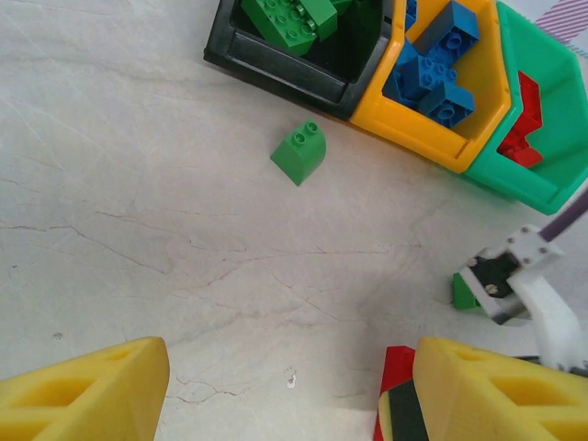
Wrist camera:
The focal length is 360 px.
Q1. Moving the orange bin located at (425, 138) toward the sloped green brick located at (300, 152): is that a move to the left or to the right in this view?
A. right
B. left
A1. B

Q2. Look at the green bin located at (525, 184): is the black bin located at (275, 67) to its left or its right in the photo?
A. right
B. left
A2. B

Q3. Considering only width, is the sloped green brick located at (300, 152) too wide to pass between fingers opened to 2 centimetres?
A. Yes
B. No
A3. A

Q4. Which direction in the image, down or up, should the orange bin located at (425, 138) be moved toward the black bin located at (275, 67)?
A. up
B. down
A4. A

